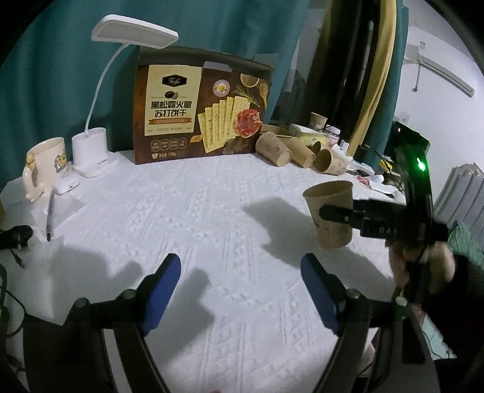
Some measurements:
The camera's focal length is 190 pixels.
<question>Estimate where the white lamp is relative to the camera in 3D, returning x, y, z in inches with axes x right, y down, z forward.</question>
<answer>(-12.3, -4.2, 11.3)</answer>
<question>Report the vector from the camera to the brown paper cup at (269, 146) as three numbers in inches, with axes x right, y down, z forward.</question>
<answer>(3.1, -6.1, 18.3)</answer>
